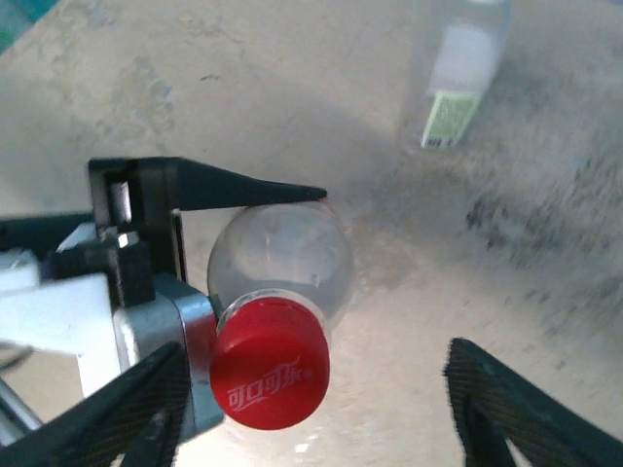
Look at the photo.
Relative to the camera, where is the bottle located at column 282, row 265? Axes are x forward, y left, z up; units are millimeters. (150, 11, -13)
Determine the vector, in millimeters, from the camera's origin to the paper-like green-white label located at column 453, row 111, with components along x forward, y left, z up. (293, -109, 93)
